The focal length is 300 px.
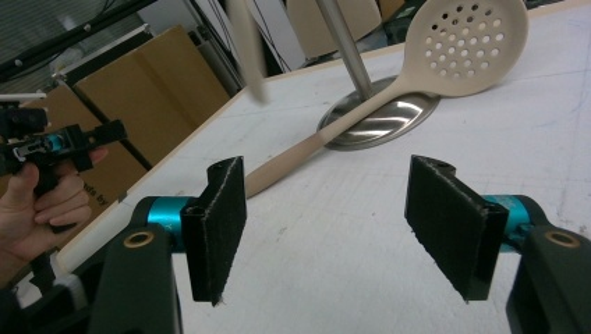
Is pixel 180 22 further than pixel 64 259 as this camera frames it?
Yes

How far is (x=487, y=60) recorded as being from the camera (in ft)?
0.898

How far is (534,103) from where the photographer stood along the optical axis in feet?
0.774

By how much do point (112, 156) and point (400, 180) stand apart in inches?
75.78

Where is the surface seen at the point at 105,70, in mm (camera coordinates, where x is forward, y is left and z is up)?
(1719, 1089, 554)

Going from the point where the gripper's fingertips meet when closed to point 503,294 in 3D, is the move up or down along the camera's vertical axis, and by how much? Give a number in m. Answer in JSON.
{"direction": "down", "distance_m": 0.056}

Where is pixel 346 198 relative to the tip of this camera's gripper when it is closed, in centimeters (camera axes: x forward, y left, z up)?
(14.9, -3.5, -1.9)

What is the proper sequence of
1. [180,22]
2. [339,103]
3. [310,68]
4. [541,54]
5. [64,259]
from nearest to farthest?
[541,54]
[339,103]
[64,259]
[310,68]
[180,22]

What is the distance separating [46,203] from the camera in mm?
337

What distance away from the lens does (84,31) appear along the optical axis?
3.506 ft

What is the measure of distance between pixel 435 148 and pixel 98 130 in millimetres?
368

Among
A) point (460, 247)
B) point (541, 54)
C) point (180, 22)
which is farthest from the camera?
point (180, 22)

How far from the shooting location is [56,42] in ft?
3.379

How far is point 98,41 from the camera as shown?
7.619 feet

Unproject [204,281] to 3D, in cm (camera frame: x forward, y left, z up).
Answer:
(7.1, 2.2, -2.7)

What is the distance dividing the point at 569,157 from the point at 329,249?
0.166 meters

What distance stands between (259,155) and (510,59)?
29.1cm

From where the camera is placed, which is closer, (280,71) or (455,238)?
(455,238)

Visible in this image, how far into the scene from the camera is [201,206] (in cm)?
7.2

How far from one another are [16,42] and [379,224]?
9.479ft

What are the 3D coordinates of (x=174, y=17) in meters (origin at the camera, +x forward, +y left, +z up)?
(2.140, 0.857, 1.066)

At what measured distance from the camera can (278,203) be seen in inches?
12.03

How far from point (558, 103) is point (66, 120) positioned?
201.7cm

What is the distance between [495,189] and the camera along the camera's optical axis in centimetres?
19.6

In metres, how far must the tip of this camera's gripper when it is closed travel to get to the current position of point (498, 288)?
0.116

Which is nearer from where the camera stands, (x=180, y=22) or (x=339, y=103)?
(x=339, y=103)

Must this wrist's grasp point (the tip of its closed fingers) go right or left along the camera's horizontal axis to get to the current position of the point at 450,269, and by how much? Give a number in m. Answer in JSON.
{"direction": "right", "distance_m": 0.033}
